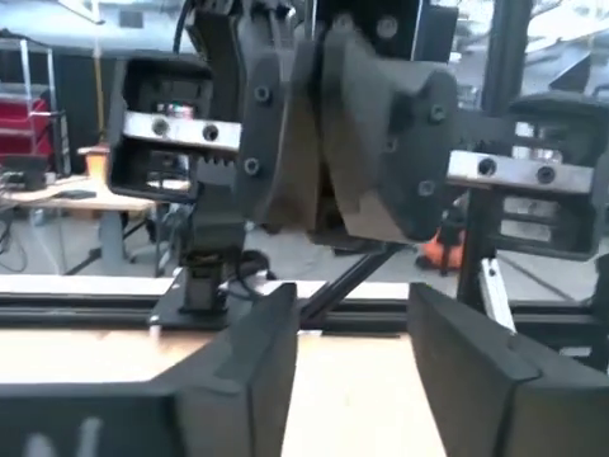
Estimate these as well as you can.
Q1. Find the distance between the point at 149,128 and the point at 57,197.
[A] 173.5 cm
[B] 96.4 cm
A1. A

Q2. Depth check: which is nearer the camera, the point at 124,64 or the point at 57,197?
[A] the point at 57,197
[B] the point at 124,64
A2. B

Q3. Find the real distance, not the image one, between the point at 124,64 and the point at 490,395.
[A] 17.6 cm
[B] 9.9 cm
A3. A

